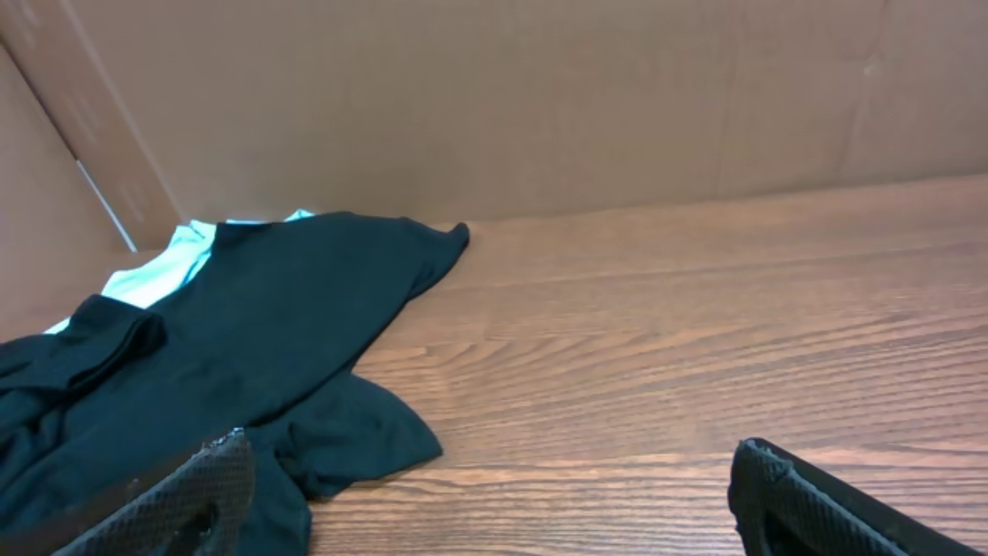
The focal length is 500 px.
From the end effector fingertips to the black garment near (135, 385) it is 13 inches.
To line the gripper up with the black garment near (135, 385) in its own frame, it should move 9 inches to the left and 5 inches down.
